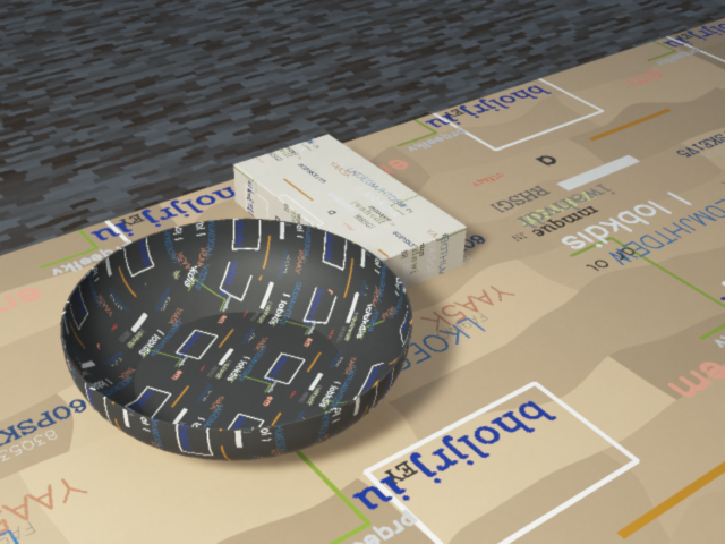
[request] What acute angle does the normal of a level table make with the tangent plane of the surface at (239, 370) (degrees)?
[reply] 90
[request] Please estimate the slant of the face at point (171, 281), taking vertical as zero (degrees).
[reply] 43
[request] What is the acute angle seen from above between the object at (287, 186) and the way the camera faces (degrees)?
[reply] 39
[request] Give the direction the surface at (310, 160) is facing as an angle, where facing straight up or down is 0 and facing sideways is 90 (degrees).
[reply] 0
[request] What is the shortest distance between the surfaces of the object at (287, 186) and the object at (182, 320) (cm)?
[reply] 0.9
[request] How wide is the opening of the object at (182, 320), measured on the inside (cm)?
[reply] 19.8
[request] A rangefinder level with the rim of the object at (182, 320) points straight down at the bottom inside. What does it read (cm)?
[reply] 4.9
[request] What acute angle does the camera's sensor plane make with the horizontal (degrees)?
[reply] 55
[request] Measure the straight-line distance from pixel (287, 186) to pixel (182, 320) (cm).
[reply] 14.0
